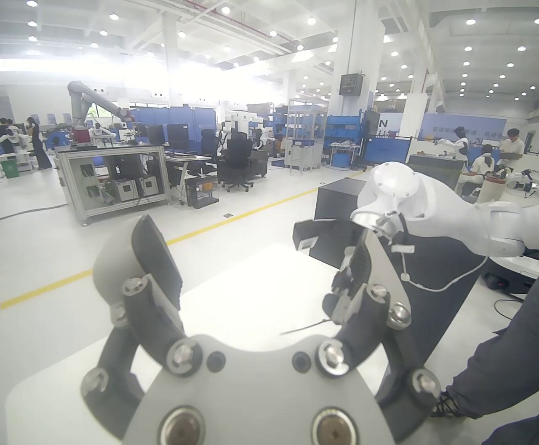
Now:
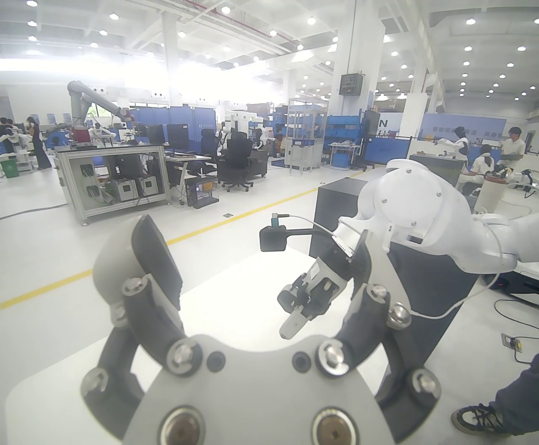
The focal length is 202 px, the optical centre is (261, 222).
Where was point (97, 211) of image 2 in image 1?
[97, 211]
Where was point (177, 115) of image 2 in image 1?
[177, 115]
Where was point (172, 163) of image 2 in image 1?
[172, 163]
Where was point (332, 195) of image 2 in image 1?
[332, 195]
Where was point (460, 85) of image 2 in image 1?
[460, 85]
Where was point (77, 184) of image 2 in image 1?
[77, 184]
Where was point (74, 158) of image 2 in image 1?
[75, 158]
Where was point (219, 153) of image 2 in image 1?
[219, 153]
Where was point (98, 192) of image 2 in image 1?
[98, 192]
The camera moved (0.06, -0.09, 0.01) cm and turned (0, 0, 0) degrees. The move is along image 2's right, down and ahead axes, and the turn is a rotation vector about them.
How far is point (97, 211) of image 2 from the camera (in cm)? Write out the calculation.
In image 1: (97, 211)
Lens distortion: too large to triangulate
Depth ≈ 261.6 cm
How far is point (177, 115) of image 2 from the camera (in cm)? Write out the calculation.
In image 1: (177, 115)
Lens distortion: small
With the camera's turn undone = (177, 115) rotated by (0, 0, 0) degrees = (177, 115)
Parallax in x = 177 - 177 = 0 px, too small to triangulate
Depth ≈ 417.4 cm
